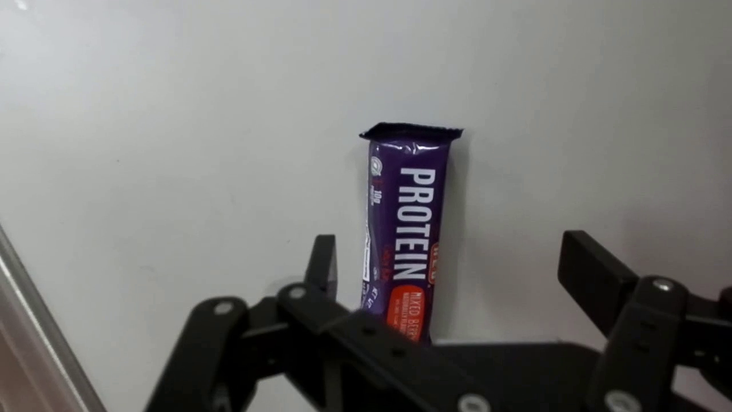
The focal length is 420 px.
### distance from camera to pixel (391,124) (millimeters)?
191

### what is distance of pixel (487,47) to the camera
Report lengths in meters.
0.198

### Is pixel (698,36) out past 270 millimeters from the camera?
no

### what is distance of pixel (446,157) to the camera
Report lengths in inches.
7.6

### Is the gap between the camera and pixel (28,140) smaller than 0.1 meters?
no

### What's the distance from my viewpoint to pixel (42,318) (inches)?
9.3

